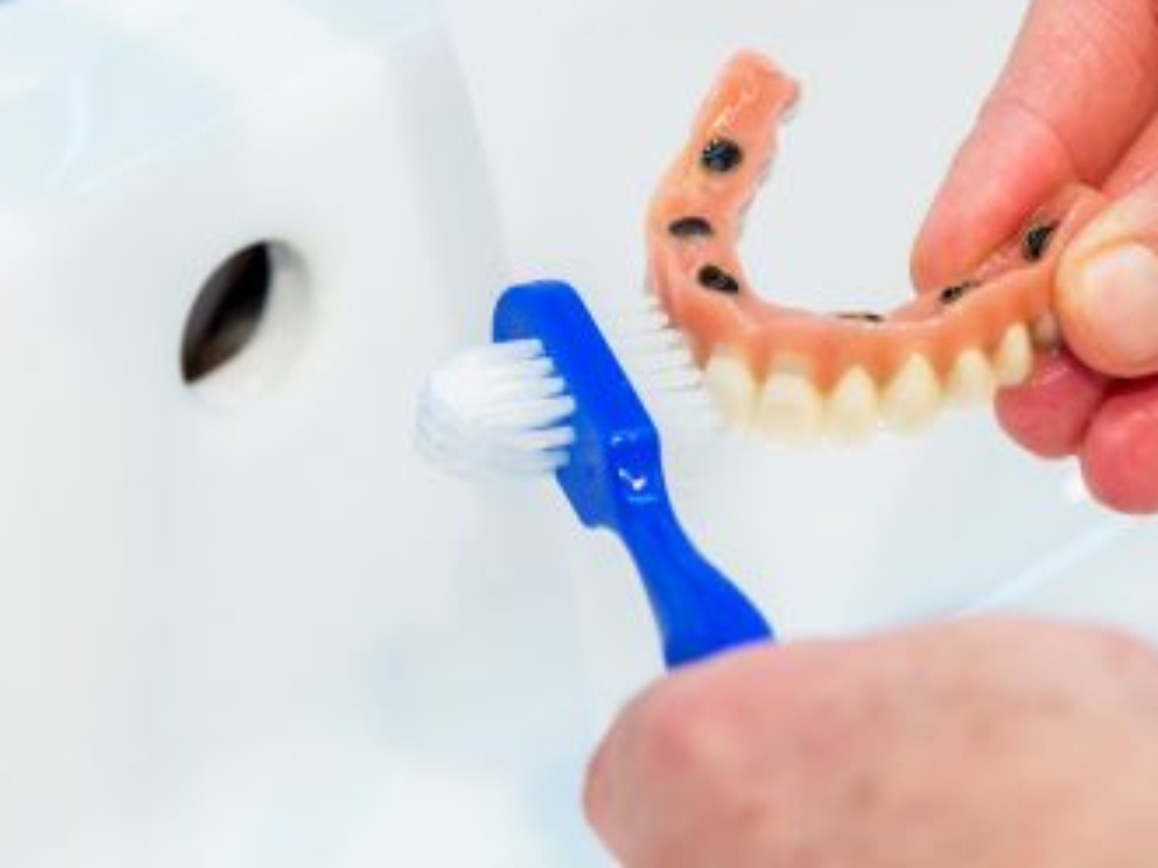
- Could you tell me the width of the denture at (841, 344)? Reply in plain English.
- The span of the denture at (841, 344) from edge to edge is 5.5 centimetres.
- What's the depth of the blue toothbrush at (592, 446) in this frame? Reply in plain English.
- The blue toothbrush at (592, 446) is at a depth of 48.0 centimetres.
